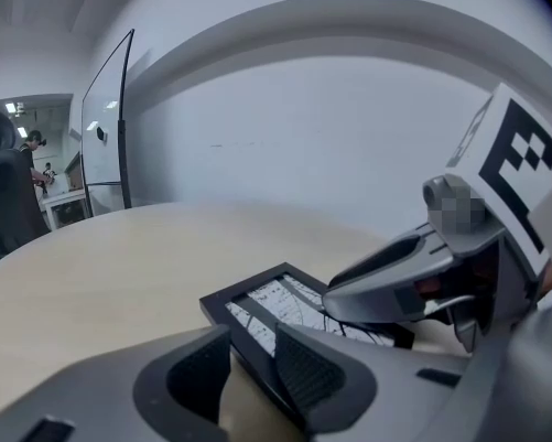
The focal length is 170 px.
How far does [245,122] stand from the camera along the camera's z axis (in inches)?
25.40

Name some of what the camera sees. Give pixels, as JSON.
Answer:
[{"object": "glass panel", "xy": [109, 119]}]

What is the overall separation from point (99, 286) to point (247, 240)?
0.249 m

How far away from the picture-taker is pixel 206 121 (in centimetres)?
71.3

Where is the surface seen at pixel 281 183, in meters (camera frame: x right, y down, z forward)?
(0.023, -0.146, 0.650)

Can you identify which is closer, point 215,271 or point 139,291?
point 139,291

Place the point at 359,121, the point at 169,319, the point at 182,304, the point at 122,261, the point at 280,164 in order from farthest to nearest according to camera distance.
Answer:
the point at 280,164, the point at 359,121, the point at 122,261, the point at 182,304, the point at 169,319

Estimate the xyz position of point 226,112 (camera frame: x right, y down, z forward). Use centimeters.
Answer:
(-20.3, -48.7, 66.4)

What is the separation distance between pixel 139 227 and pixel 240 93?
657 mm

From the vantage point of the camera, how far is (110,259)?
0.185 metres

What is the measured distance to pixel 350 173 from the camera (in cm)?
54.4

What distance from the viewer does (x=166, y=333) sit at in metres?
0.103

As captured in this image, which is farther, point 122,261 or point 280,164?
point 280,164

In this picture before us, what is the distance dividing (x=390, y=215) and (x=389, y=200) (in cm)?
5.1

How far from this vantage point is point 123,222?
13.74 inches

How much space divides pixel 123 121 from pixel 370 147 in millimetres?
1049

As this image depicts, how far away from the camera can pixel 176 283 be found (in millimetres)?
168

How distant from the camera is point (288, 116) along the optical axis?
578 millimetres
